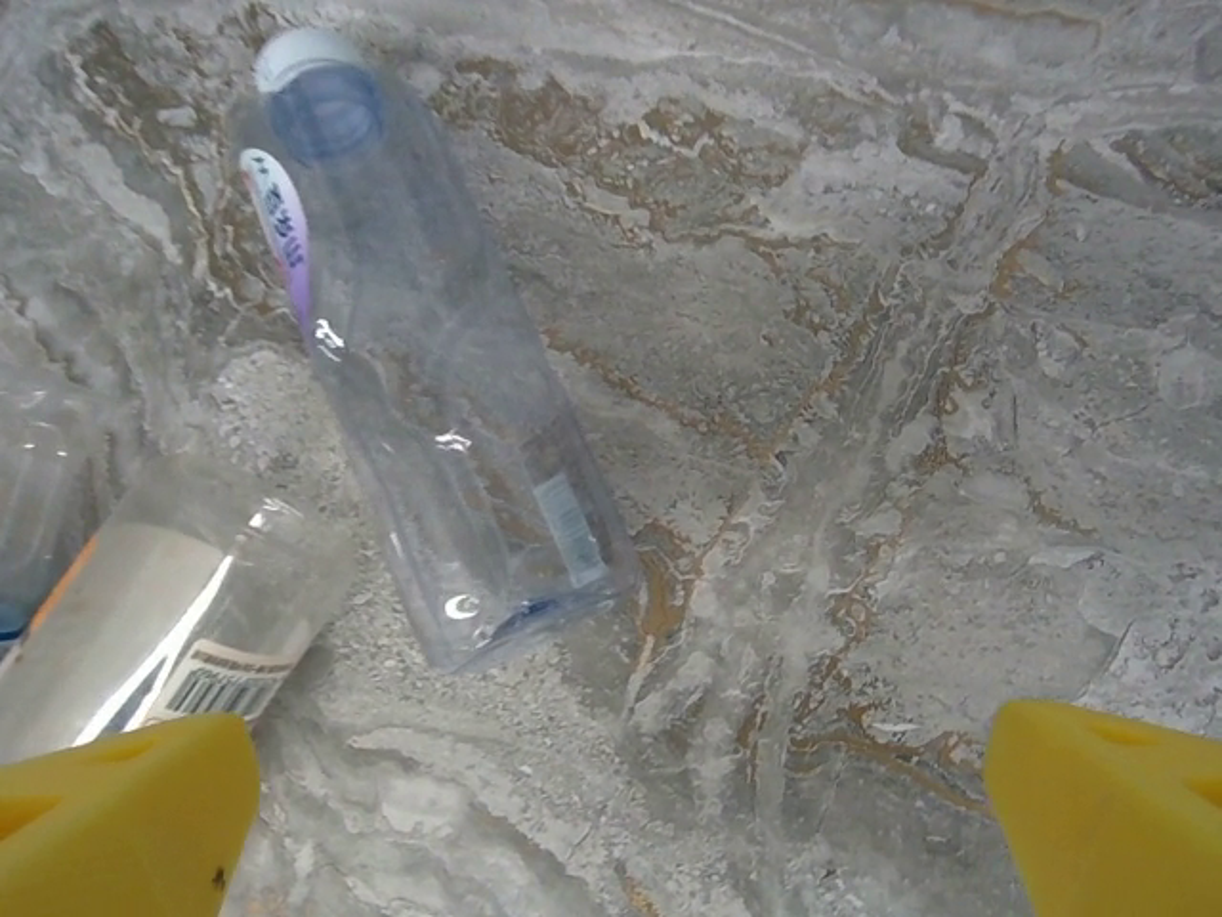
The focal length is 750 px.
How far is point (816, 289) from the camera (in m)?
0.206
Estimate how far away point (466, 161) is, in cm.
23.7
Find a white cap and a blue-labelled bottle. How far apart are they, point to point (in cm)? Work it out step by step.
White cap: at (298, 48), depth ~ 20.8 cm
Blue-labelled bottle: at (478, 472), depth ~ 21.5 cm
Gap in the image plane ~ 13.0 cm
Depth gap = 21.5 - 20.8 = 0.7 cm
Distance = sqrt(gap in the image plane**2 + depth gap**2) = sqrt(13.0**2 + 0.7**2) = 13.0 cm
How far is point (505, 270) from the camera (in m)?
0.226
